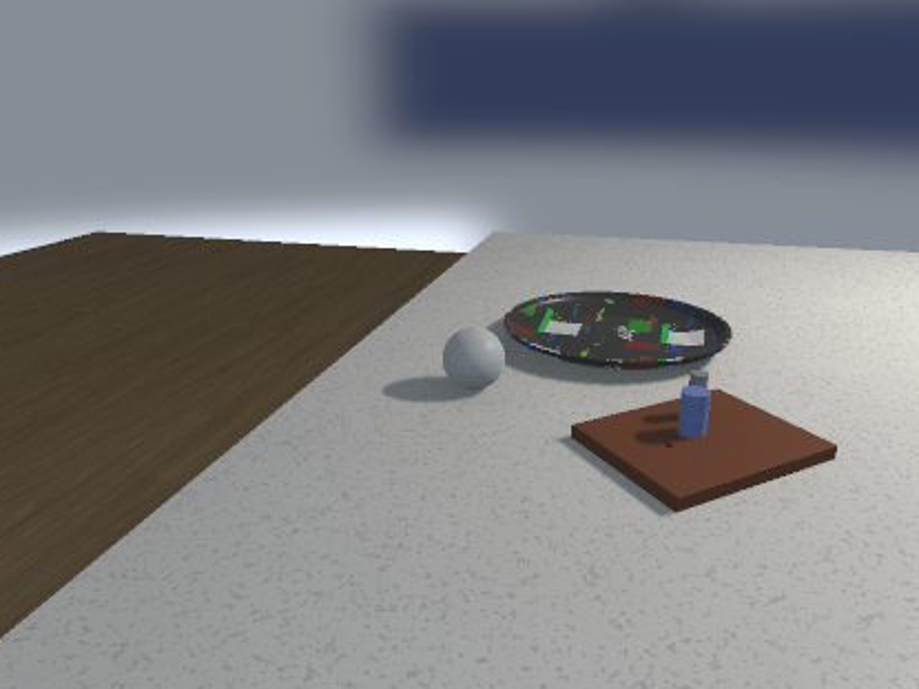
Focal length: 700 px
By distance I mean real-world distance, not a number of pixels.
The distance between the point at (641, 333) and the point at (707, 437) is 20.0 cm.
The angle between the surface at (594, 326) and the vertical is 90°.
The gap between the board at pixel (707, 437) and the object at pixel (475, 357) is 7.4 cm.
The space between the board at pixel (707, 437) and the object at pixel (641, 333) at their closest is 3.7 cm.
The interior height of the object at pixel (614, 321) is 1.4 cm.
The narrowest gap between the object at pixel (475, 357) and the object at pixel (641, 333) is 3.8 cm.
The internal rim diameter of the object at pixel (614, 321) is 17.5 cm.
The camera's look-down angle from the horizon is 20°.
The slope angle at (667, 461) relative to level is 0°.
